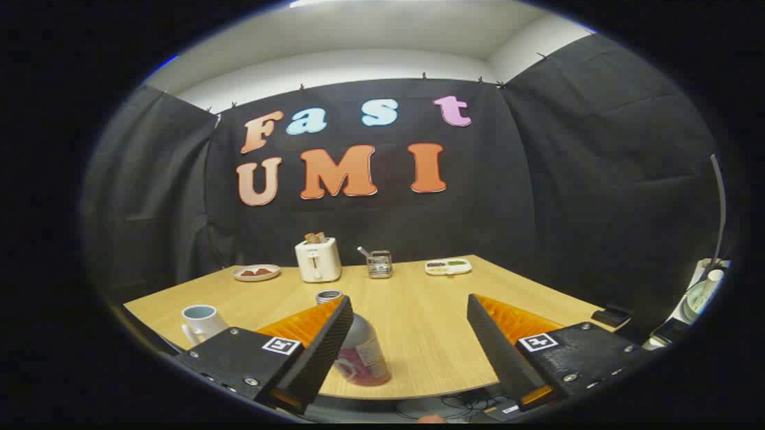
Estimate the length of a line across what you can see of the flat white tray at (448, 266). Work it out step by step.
Physical size ≈ 17.1 cm
Edge pixels: (424, 267), (472, 267)
Apparent size = 472 − 424 = 48 px
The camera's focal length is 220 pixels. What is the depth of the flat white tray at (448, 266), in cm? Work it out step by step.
Distance from the camera = focal length × physical size / apparent size = 220 × 17.1 / 48 = 78.4 cm
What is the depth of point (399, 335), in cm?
36.9
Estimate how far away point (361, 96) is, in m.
1.002
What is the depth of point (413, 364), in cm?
26.4
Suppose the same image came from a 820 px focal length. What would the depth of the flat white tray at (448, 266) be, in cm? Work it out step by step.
Distance from the camera = focal length × physical size / apparent size = 820 × 17.1 / 48 = 292.1 cm
